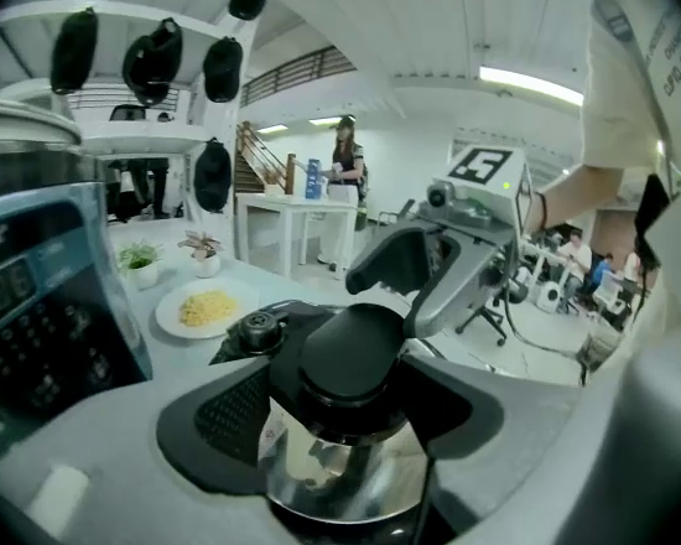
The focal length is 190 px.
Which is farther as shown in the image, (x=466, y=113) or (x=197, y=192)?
(x=466, y=113)

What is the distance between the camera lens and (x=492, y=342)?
1214 mm

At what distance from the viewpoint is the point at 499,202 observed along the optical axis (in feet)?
0.37

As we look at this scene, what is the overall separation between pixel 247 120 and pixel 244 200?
16.805 ft

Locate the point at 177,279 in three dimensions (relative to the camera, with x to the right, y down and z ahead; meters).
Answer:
(-0.316, 0.016, 0.296)

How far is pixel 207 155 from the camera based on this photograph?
1.611ft

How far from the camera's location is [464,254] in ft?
0.41

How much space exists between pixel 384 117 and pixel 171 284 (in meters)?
4.80

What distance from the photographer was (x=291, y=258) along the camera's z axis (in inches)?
82.66

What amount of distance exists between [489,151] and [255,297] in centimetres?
35.3

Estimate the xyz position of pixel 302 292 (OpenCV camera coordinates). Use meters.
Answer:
(-0.069, 0.037, 0.336)

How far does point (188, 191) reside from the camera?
906 millimetres

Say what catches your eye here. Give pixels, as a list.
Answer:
- knob [352, 348]

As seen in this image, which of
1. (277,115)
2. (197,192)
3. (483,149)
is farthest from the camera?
(277,115)

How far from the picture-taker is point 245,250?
4.673 ft

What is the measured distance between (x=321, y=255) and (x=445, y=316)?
2.06 m

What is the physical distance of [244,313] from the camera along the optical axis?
24.8 cm

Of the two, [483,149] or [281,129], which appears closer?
[483,149]
